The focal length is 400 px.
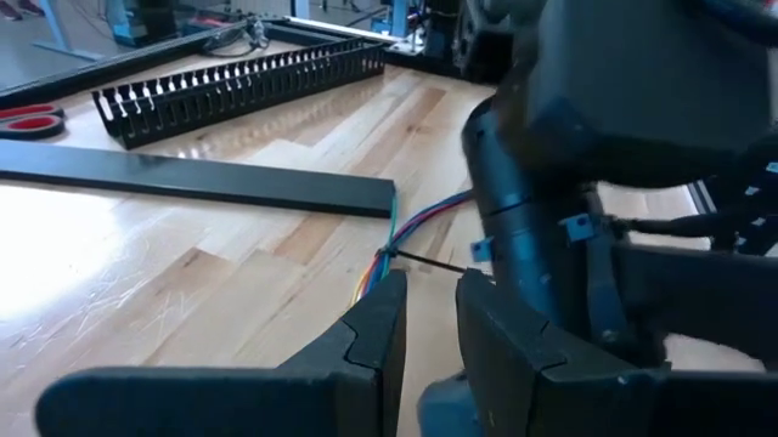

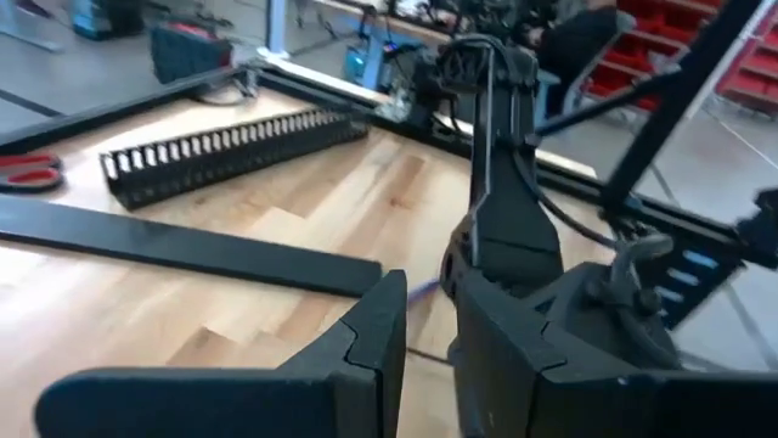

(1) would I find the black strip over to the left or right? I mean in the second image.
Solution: left
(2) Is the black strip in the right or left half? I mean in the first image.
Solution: left
